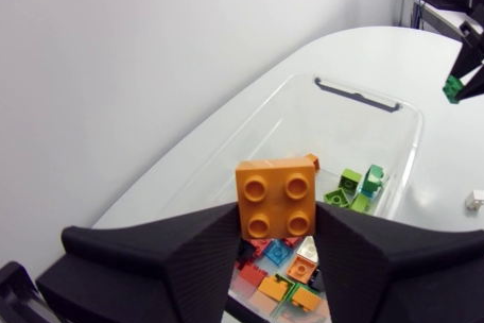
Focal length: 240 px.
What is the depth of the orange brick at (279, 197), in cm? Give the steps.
Physical size ≈ 3.3 cm
Edges: (238, 201), (314, 195)
Size in the image = √((314 - 238)² + (201 - 195)²) = 76 px
Depth = focal length · physical size / size in the image = 240 · 3.3 / 76 = 10.4 cm
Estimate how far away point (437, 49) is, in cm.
66.5
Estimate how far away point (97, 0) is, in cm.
25.4
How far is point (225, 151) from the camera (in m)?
0.255
